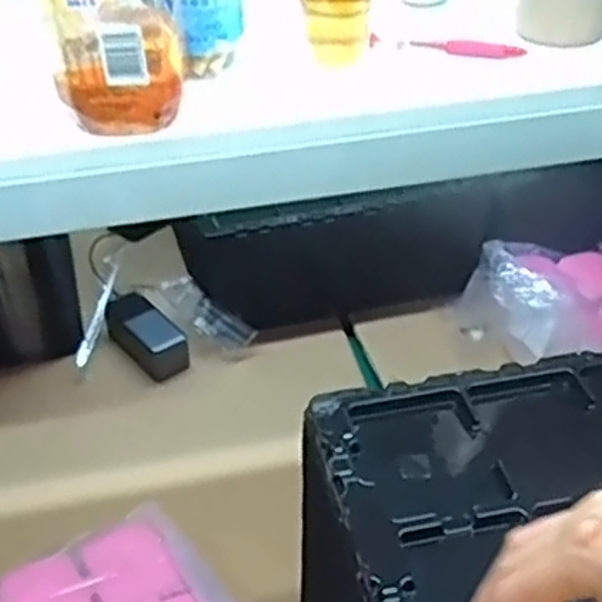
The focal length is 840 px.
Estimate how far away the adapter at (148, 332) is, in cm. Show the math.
Edges: (111, 300), (183, 372)
Actual size across the view ≈ 13.3 cm
Apparent size = √((183 − 111)² + (372 − 300)²) = 102 px
Depth = focal length × actual size ÷ apparent size = 840 × 13.3 ÷ 102 = 109.5 cm
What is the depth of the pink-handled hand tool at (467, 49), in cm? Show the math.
Edges: (408, 43), (526, 54)
Actual size across the view ≈ 8.6 cm
Apparent size = √((526 − 408)² + (54 − 43)²) = 119 px
Depth = focal length × actual size ÷ apparent size = 840 × 8.6 ÷ 119 = 60.7 cm
